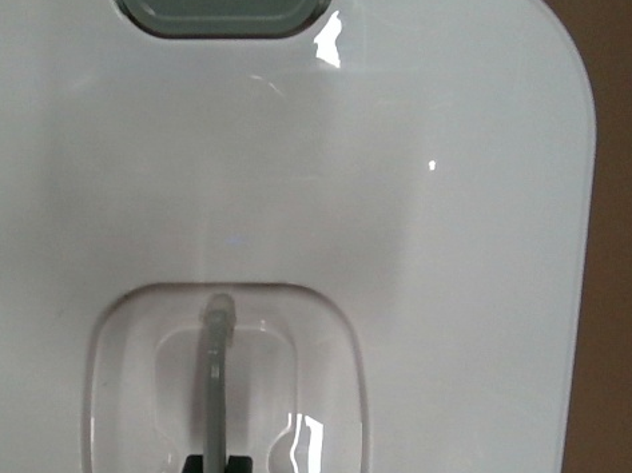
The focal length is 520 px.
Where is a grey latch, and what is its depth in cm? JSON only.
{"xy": [213, 3], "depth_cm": 15.2}
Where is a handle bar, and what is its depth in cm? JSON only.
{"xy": [215, 384], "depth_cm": 16.5}
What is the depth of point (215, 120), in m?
0.160
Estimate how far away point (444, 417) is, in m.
0.174
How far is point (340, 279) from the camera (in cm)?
17.0
